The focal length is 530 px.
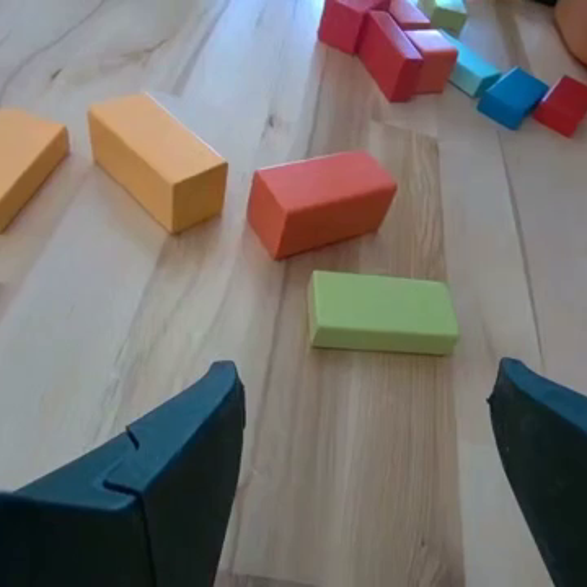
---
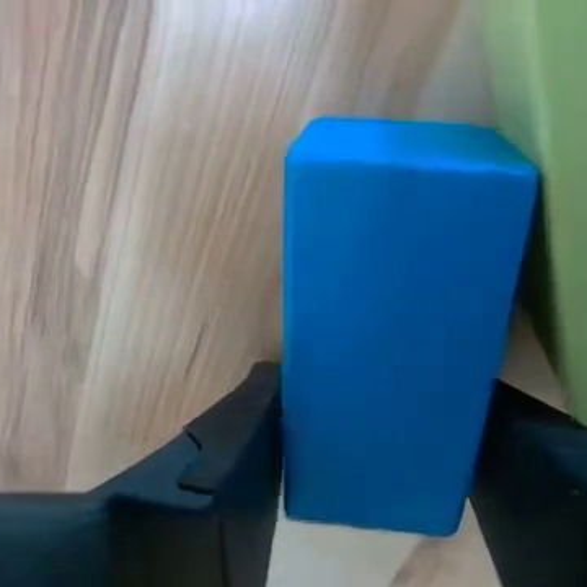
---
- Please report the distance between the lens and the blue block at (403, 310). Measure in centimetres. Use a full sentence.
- Measured from the camera, the blue block at (403, 310) is 7.3 centimeters away.
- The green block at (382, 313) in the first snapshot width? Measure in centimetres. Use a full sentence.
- The span of the green block at (382, 313) in the first snapshot from edge to edge is 3.2 centimeters.
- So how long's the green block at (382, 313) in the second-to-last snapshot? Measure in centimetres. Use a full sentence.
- Lengthwise, the green block at (382, 313) in the second-to-last snapshot comes in at around 6.2 centimeters.
